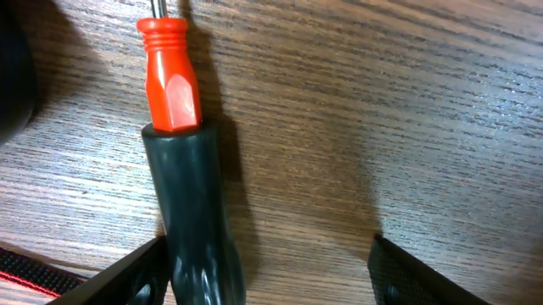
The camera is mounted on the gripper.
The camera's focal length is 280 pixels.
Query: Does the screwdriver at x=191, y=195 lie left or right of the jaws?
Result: left
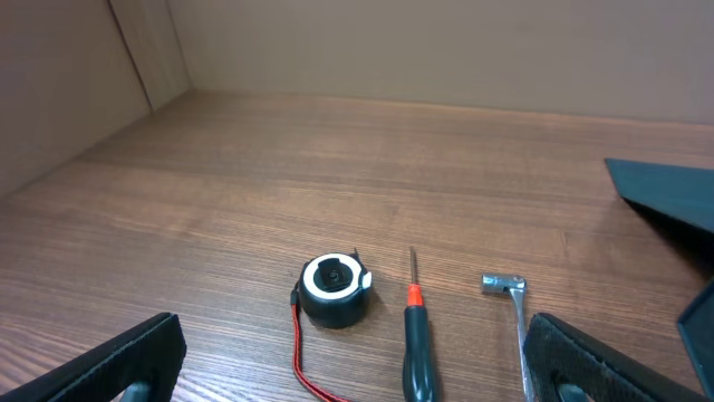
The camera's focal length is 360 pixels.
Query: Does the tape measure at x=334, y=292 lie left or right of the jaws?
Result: left
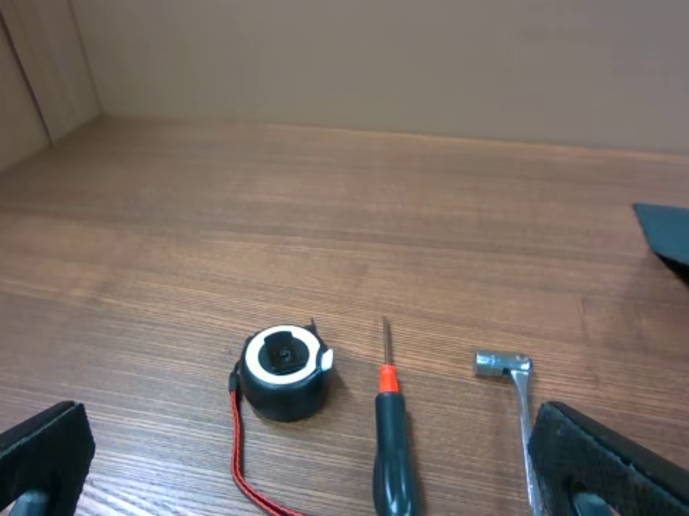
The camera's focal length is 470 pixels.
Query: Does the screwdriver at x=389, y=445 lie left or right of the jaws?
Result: right
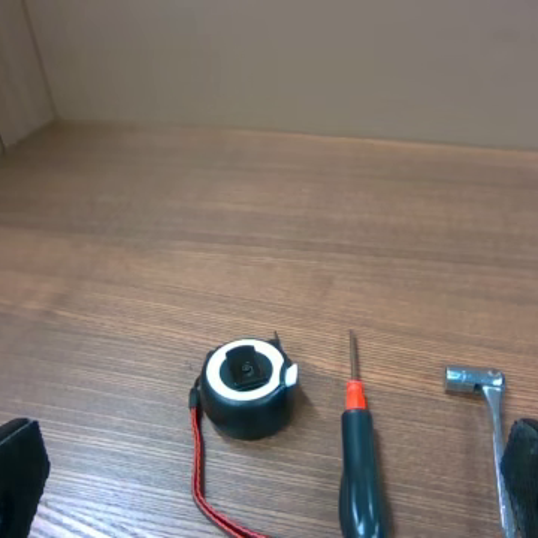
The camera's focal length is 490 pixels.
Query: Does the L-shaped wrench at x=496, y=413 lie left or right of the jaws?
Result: right
